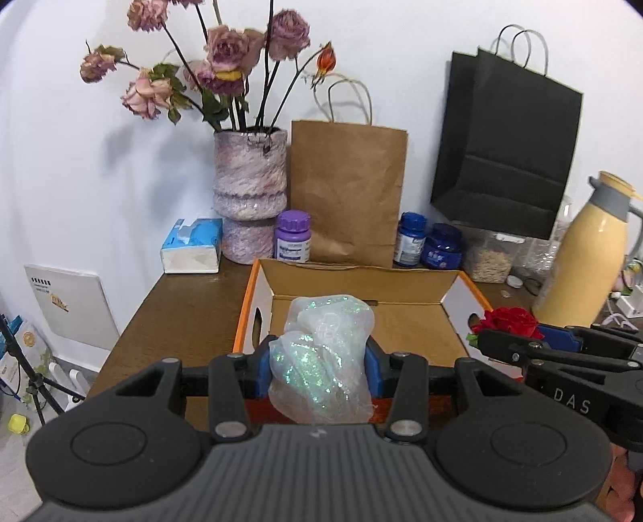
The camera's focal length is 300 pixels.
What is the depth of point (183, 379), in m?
0.090
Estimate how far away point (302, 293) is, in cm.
45.7
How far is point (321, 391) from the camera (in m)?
0.109
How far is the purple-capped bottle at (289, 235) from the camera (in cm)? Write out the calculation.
Actual size ~ 5.9 cm
Edge pixels: (275, 235), (310, 236)
Size in pixels = sqrt((310 - 275)**2 + (236 - 235)**2) = 35 px
Depth = focal length * actual size / size in pixels = 300 * 5.9 / 35 = 50.6 cm
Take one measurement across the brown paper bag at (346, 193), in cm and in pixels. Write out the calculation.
Actual size ~ 19.7 cm
Edge pixels: (291, 189), (400, 197)
Size in pixels = sqrt((400 - 291)**2 + (197 - 189)**2) = 109 px
